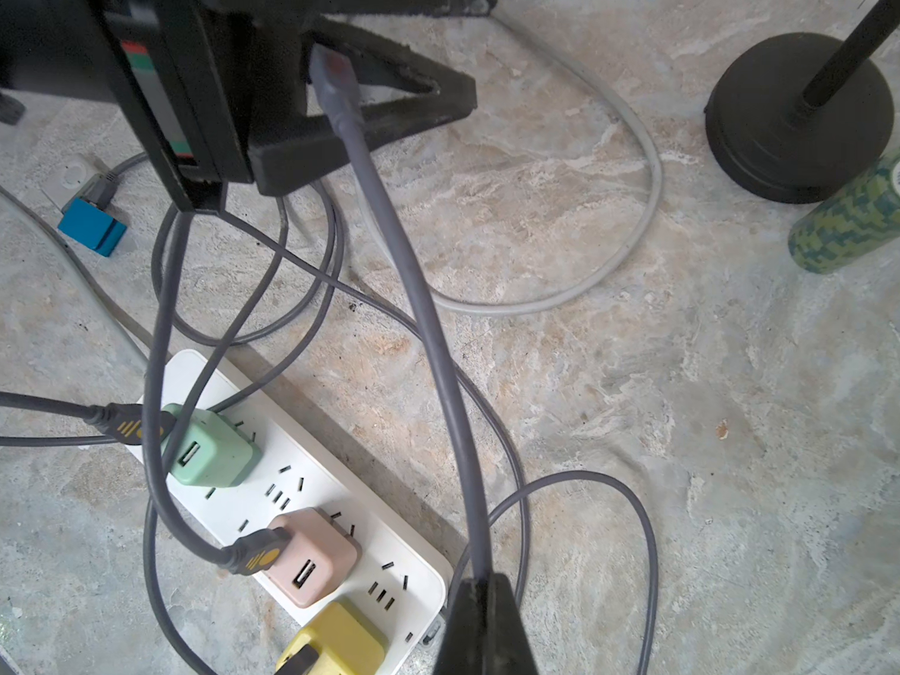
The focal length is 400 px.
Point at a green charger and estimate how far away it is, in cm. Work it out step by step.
Position in the image: (217, 458)
Edges: (182, 441), (251, 469)
Size in pixels = sqrt((251 - 182)**2 + (469 - 441)**2) = 74 px
Real size ~ 4.1 cm
Distance = focal length * real size / size in pixels = 400 * 4.1 / 74 = 22.2 cm
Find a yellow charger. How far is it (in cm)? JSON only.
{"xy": [340, 634], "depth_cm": 21.1}
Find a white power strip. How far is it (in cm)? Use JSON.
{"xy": [400, 574], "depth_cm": 23.4}
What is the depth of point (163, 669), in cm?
26.1
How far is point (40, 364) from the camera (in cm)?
30.5
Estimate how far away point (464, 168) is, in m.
0.307
